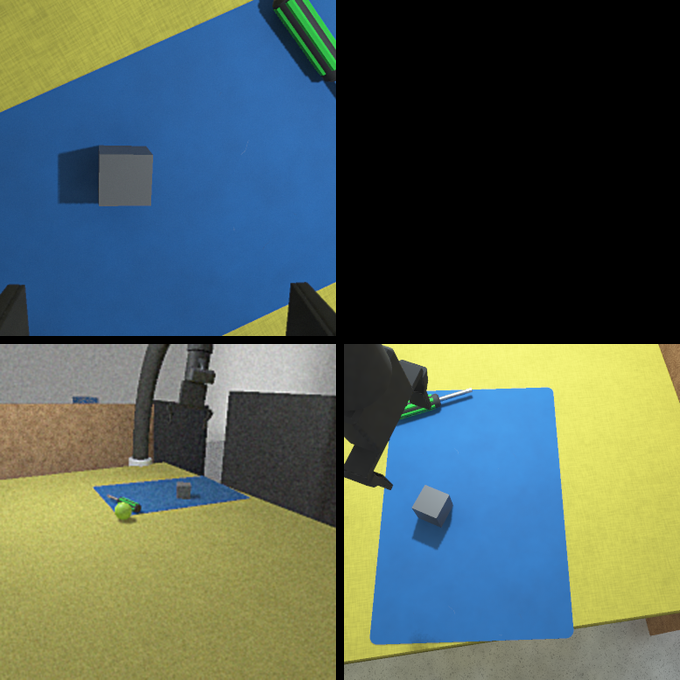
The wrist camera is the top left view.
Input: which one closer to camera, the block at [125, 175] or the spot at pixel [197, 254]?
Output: block at [125, 175]
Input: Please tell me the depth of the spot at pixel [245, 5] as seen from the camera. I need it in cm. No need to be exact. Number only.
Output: 30
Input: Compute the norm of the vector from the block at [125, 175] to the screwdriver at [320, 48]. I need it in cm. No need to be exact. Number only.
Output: 17
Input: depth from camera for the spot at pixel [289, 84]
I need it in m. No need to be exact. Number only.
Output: 0.32
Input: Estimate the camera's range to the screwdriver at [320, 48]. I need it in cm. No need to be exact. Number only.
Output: 29
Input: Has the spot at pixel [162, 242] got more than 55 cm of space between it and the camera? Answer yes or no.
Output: no
